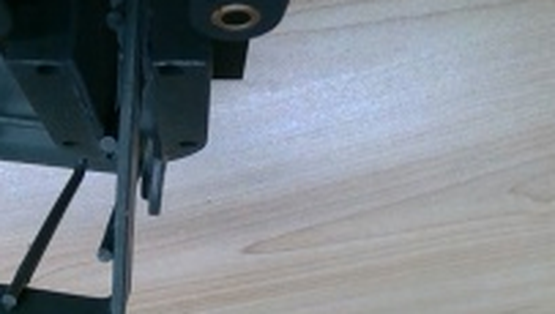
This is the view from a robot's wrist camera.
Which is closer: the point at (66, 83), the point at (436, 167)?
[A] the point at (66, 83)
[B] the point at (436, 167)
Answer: [A] the point at (66, 83)
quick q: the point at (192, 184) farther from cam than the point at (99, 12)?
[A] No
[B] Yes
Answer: [B] Yes
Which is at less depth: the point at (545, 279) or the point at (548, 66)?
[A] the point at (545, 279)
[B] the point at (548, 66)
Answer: [B] the point at (548, 66)
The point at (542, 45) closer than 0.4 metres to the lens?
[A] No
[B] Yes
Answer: [B] Yes
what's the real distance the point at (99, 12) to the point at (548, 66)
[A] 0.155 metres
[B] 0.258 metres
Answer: [A] 0.155 metres
